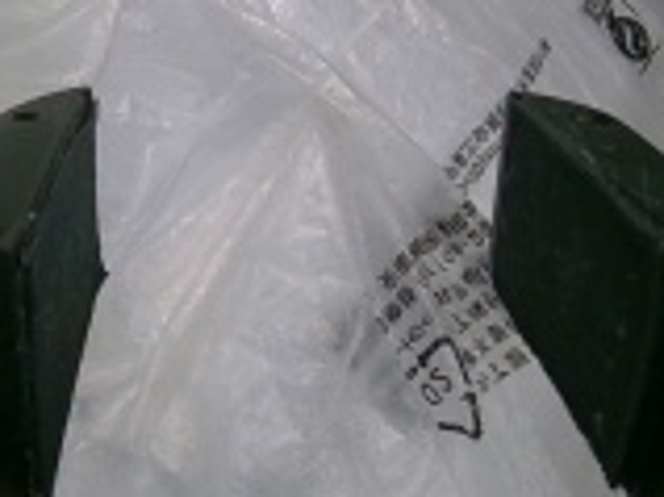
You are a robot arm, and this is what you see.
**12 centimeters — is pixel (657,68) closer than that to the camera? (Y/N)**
N

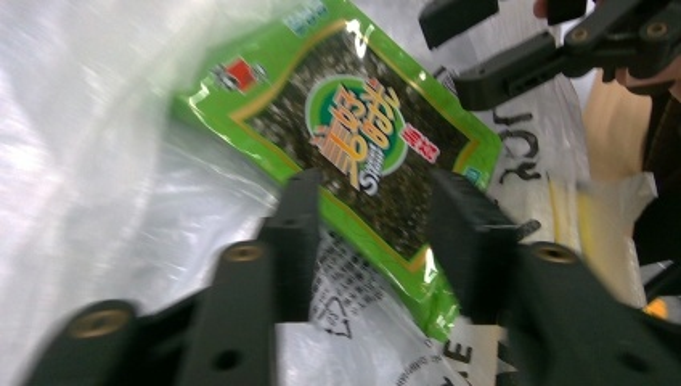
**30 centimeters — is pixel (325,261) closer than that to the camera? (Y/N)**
Y

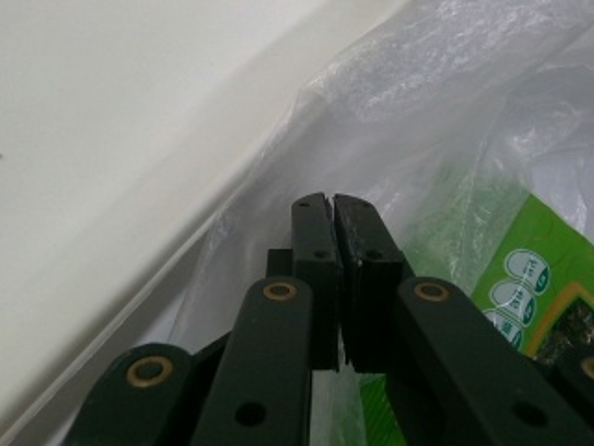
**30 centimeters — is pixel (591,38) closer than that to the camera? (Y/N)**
Y

